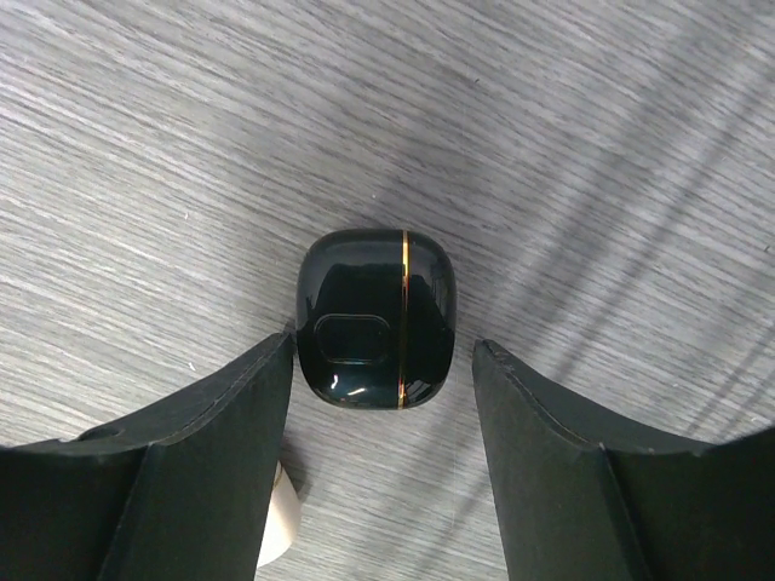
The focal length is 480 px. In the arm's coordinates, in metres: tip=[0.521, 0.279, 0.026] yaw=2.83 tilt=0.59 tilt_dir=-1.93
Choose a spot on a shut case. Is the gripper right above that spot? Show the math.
Shut case: pixel (377, 317)
Spot straight below the gripper: (380, 347)
Error right in the picture ≈ 0.000 m
Error up in the picture ≈ 0.017 m
Picture right, in the arm's axes = (cos(yaw), sin(yaw)) = (cos(2.83), sin(2.83)) = (-0.952, 0.307)
Picture up, in the arm's axes = (-sin(yaw), cos(yaw)) = (-0.307, -0.952)
Move = error right · picture right + error up · picture up = 0.000 · (-0.952, 0.307) + 0.017 · (-0.307, -0.952) = (-0.005, -0.016) m
Target = tip + move = (0.521, 0.279) + (-0.005, -0.016) = (0.516, 0.263) m
Distance to move = √((-0.005)² + (-0.016)²) = 0.017 m
Lined up (within 0.02 m)? 0.017 < 0.02, so yes
